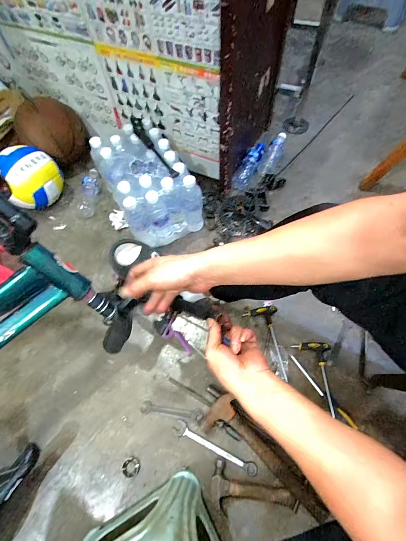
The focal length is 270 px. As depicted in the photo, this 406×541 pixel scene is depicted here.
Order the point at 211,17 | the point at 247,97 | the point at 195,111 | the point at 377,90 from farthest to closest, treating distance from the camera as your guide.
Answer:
1. the point at 377,90
2. the point at 247,97
3. the point at 195,111
4. the point at 211,17

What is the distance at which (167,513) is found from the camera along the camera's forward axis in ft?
1.58

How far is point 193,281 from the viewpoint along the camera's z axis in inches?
14.88

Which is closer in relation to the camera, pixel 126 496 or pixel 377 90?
pixel 126 496

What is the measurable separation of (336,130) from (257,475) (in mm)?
1246

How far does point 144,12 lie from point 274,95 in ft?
1.88

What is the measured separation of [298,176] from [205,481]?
0.99m

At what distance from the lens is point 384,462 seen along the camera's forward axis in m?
0.27

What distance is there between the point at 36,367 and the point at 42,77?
1.01m

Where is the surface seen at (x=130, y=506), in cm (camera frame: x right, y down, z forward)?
(-16.3, 53.0, 59.7)

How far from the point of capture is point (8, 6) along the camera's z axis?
77.7 cm

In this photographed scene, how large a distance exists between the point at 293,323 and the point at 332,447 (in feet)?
1.65

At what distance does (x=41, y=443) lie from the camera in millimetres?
672

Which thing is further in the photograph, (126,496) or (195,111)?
(195,111)

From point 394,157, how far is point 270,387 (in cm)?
85.5

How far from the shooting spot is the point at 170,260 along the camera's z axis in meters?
0.38

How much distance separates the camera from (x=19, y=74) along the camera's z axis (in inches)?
39.57

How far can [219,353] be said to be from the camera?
1.288 feet

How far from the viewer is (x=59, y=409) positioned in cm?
70.7

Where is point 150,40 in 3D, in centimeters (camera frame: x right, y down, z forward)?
(-13.4, -58.9, 67.9)

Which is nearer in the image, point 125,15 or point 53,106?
point 125,15

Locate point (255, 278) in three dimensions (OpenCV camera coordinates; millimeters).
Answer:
(69, 11, 351)

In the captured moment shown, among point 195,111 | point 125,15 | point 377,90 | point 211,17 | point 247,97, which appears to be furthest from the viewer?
point 377,90
